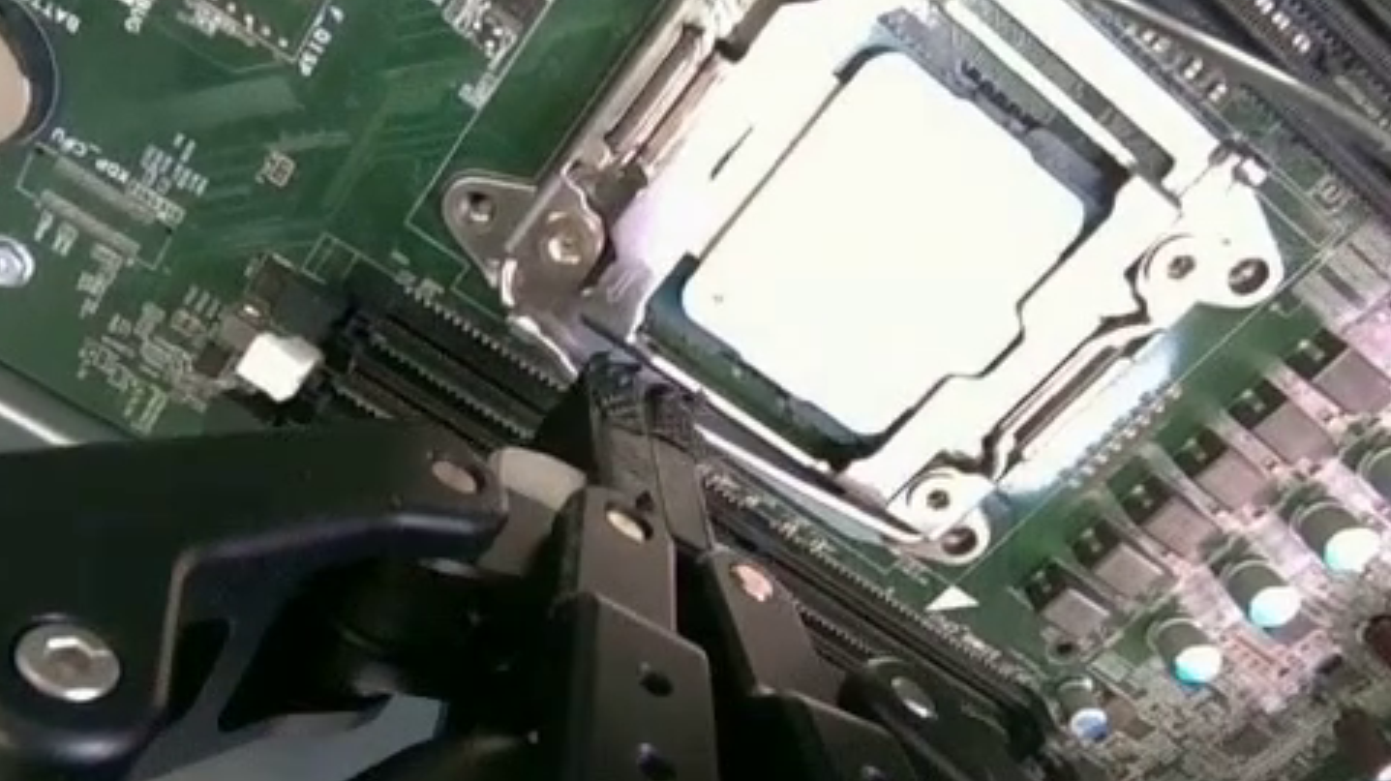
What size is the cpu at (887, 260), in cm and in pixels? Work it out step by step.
Real size ≈ 4.3 cm
Opposite edges: (787, 387), (996, 123)
Size in pixels = sqrt((996 - 787)^2 + (387 - 123)^2) = 337 px
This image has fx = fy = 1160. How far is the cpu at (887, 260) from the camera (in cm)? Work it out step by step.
Distance from the camera = focal length * real size / size in pixels = 1160 * 4.3 / 337 = 14.8 cm
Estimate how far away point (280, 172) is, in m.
0.159
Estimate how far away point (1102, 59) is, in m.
0.146
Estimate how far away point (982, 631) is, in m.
0.197
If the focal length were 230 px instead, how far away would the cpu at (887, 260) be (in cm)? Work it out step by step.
Distance from the camera = focal length * real size / size in pixels = 230 * 4.3 / 337 = 2.9 cm
